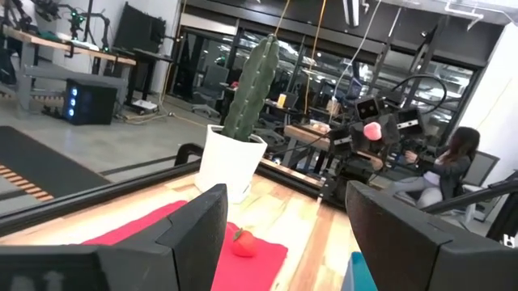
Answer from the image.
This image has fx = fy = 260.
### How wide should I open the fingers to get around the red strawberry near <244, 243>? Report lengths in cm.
approximately 3.7 centimeters

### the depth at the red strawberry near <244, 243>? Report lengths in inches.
approximately 16.0 inches

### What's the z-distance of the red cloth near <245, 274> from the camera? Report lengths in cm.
approximately 37.7 centimeters

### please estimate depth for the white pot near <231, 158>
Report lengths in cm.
approximately 54.5 centimeters

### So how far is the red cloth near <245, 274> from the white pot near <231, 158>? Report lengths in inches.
approximately 9.3 inches

